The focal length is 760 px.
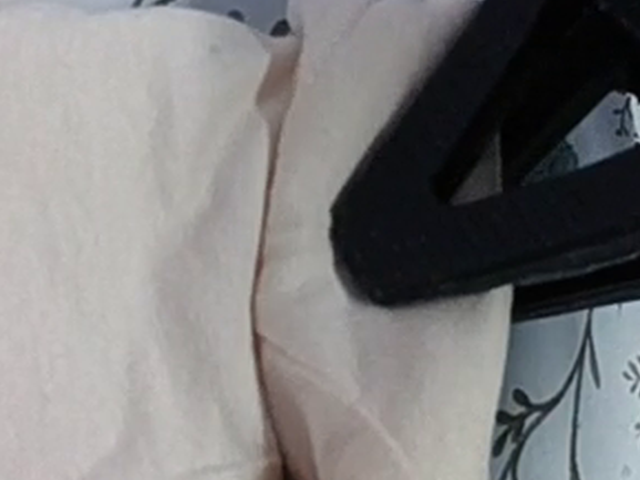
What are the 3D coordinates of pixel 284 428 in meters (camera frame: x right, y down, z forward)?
(-0.005, 0.023, 0.092)

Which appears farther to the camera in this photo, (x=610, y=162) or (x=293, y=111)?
(x=293, y=111)

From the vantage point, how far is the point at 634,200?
0.082 meters

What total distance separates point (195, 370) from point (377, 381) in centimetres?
2.2

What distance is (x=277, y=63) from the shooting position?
4.26 inches

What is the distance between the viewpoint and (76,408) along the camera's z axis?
0.083m

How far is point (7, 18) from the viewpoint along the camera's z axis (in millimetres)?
87

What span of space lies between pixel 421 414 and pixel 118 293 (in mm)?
39

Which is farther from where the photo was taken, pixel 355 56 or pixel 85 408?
pixel 355 56

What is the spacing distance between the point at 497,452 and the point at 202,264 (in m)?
0.066

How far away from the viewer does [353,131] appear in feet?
0.341

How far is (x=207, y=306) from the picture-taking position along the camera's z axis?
0.095 m

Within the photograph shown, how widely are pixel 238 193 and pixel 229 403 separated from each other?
0.091 feet

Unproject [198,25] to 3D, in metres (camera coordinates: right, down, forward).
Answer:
(-0.017, -0.030, 0.102)

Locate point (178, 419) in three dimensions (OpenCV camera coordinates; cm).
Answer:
(-1.7, 2.2, 8.9)

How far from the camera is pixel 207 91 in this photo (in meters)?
0.101

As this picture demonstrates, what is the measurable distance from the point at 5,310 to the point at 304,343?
0.036 m

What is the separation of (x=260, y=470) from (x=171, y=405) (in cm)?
1.4

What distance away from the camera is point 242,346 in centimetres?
9.5

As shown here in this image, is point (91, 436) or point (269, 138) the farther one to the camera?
point (269, 138)

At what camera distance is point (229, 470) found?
0.299ft
